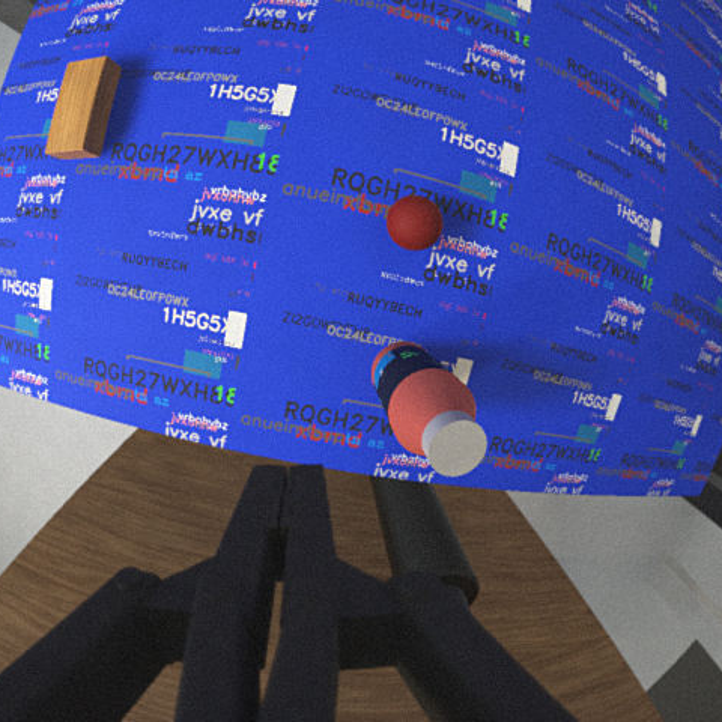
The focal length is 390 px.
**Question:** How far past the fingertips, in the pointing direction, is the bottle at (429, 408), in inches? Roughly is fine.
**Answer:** That'd be 4 inches.

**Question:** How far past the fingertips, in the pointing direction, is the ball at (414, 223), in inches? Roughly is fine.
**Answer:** That'd be 6 inches.

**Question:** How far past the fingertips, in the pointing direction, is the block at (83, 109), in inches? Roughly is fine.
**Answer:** That'd be 7 inches.

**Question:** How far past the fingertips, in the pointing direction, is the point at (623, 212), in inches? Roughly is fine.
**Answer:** That'd be 8 inches.

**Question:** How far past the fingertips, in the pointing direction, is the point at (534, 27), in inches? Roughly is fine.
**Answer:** That'd be 8 inches.

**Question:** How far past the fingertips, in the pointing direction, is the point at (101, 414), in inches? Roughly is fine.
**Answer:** That'd be 8 inches.

